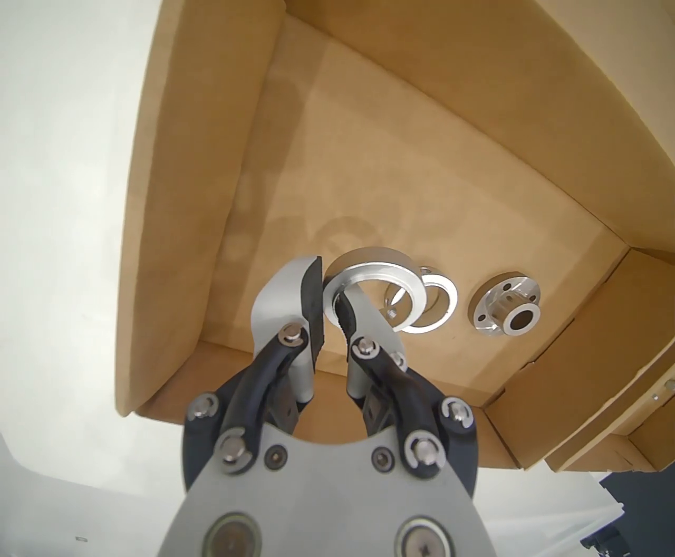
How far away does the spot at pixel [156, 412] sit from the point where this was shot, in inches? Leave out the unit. 5.4
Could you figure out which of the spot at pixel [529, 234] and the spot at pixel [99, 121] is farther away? spot at pixel [529, 234]
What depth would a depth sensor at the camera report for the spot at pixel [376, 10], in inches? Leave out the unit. 3.7
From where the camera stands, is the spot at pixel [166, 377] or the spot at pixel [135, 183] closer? spot at pixel [135, 183]
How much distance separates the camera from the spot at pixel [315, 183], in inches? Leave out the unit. 5.7
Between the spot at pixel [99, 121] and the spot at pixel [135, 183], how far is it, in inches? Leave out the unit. 3.6
